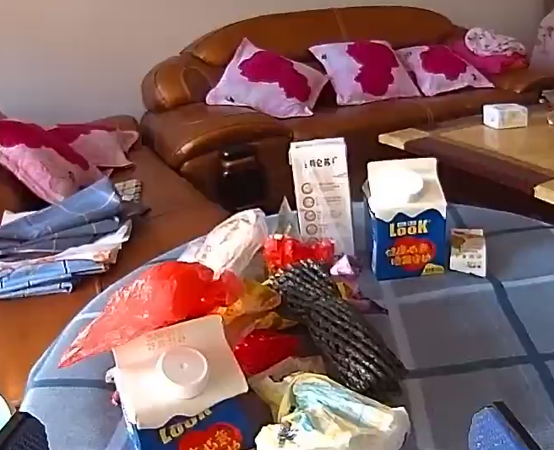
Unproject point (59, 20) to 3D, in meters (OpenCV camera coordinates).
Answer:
(-1.109, -1.082, 2.399)

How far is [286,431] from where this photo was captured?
0.241m

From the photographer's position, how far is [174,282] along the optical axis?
0.287 m

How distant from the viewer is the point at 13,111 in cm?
242.9

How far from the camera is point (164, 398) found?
0.891ft

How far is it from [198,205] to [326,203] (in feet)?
2.957

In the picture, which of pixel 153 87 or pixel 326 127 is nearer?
pixel 326 127

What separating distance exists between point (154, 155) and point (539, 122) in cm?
148.3

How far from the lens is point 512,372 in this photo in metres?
0.349

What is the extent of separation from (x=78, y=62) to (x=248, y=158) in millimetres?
1199

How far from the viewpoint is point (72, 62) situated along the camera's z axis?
2.492m

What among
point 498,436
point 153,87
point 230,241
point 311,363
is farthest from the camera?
point 153,87

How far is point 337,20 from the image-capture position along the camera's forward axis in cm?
276.2

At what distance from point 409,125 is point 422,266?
187.5cm

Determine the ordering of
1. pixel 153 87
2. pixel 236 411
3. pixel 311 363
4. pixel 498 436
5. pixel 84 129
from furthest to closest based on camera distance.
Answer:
pixel 153 87
pixel 84 129
pixel 311 363
pixel 236 411
pixel 498 436

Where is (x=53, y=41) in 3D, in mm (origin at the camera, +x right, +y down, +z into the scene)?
(-1141, -972, 2418)

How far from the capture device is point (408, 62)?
8.702 ft

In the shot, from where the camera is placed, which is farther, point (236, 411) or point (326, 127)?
point (326, 127)

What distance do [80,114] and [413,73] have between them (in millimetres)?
1767

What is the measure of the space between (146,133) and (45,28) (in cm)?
82.7

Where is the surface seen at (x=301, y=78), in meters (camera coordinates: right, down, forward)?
(0.121, -0.693, 2.408)

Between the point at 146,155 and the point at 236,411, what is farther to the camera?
the point at 146,155

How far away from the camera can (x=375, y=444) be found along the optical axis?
228mm
